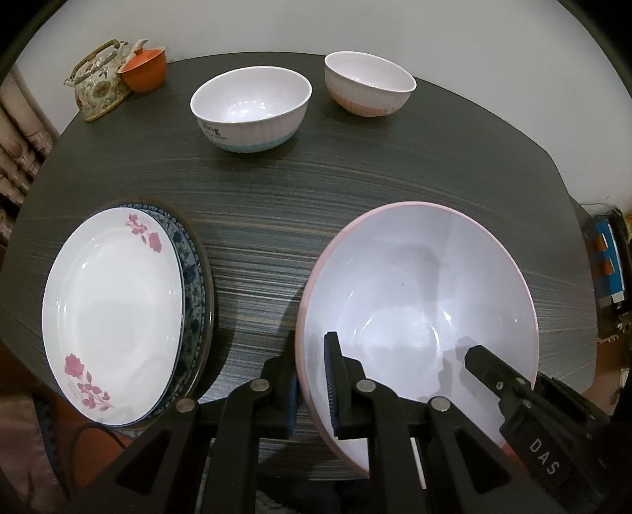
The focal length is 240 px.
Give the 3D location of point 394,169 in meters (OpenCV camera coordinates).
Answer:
(0.085, -0.107, 0.228)

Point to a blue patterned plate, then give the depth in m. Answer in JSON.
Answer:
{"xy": [194, 277], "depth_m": 0.145}

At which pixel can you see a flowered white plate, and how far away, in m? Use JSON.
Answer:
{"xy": [111, 312], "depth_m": 0.146}

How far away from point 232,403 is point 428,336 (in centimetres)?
14.6

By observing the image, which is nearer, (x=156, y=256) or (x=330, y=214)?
(x=156, y=256)

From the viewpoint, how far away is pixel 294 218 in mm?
200

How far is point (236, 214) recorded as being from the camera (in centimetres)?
19.6

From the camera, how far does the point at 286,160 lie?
217 millimetres

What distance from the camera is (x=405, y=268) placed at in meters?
0.155

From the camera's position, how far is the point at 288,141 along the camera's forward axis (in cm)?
22.5

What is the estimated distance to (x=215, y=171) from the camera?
0.207 m

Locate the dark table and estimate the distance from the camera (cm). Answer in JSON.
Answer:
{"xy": [277, 198], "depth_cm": 20.4}

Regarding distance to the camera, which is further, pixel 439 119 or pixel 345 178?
pixel 439 119

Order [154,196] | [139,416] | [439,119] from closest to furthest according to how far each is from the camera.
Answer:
[139,416], [154,196], [439,119]

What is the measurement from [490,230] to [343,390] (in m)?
0.260

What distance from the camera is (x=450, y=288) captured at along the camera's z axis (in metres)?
0.154

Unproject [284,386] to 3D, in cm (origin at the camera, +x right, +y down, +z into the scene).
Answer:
(-1.0, 4.1, 8.1)

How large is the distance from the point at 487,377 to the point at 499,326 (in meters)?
0.044

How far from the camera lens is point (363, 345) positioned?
156 millimetres

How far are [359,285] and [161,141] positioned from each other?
0.270 m
